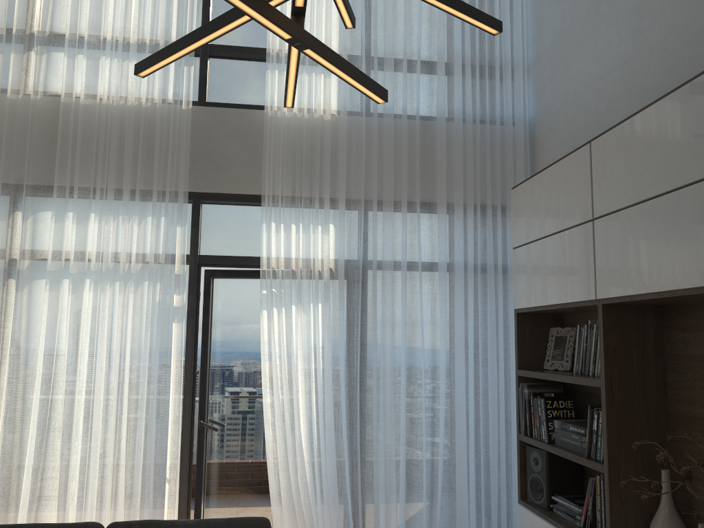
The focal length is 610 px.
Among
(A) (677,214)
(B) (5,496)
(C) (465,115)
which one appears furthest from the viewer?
(C) (465,115)

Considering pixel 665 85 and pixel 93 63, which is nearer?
pixel 665 85

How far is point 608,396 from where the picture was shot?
284 cm

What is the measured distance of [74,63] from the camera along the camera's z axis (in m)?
4.03

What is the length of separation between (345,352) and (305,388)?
405mm

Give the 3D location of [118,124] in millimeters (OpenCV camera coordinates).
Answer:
(-1540, -923, 4023)

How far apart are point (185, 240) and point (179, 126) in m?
0.82

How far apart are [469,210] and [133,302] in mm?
2342

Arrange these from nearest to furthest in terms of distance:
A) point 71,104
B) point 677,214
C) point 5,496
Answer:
point 677,214
point 5,496
point 71,104

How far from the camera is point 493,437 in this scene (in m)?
4.11

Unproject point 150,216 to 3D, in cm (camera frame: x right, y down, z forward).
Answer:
(-135, -32, 409)

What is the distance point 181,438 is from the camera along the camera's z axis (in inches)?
159

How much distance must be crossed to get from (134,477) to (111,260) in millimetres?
1399

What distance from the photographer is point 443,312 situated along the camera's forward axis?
417cm

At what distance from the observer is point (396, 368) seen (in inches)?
161

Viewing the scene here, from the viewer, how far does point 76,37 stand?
4.05m

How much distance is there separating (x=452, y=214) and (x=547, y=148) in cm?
80

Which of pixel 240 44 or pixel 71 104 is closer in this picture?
pixel 71 104

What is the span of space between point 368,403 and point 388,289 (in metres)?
0.78

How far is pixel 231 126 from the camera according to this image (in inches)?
169

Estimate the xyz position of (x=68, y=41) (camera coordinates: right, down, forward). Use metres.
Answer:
(-1.87, -1.47, 4.03)

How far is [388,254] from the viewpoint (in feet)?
13.6

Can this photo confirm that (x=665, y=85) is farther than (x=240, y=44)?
No
